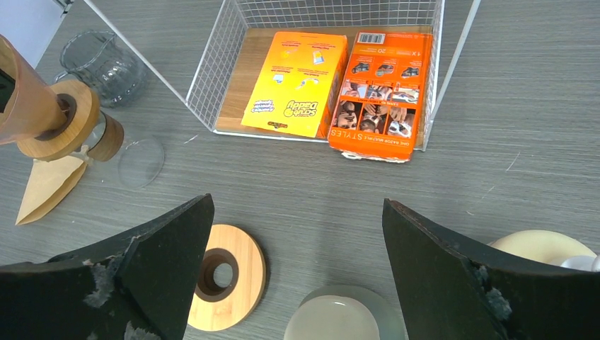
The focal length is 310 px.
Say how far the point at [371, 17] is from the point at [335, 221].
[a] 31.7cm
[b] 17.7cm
a
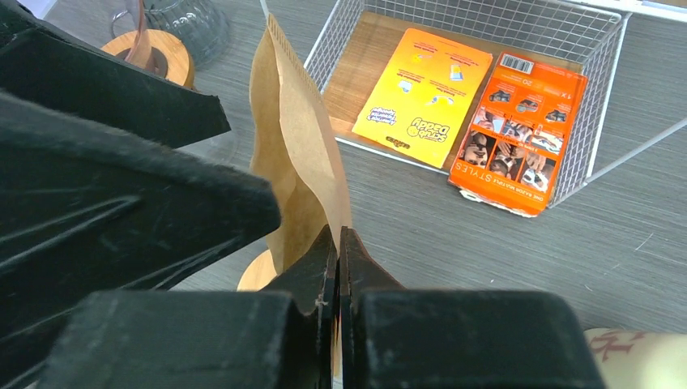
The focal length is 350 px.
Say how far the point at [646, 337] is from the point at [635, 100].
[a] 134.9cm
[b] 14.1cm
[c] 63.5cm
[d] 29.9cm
d
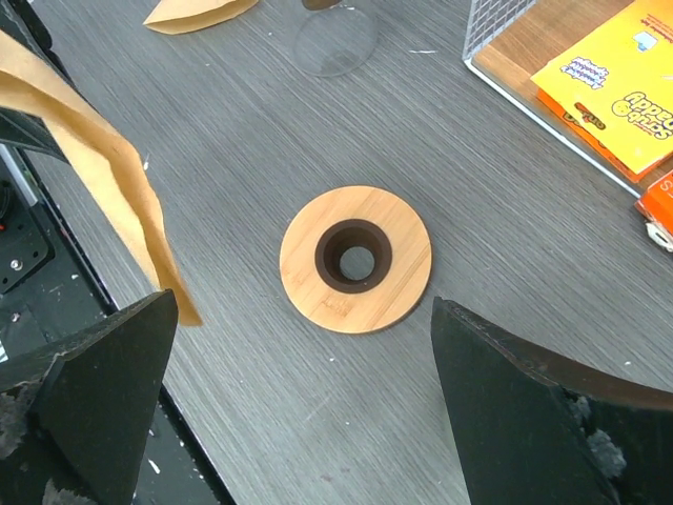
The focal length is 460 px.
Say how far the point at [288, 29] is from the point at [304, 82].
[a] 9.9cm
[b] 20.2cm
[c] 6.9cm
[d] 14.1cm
c
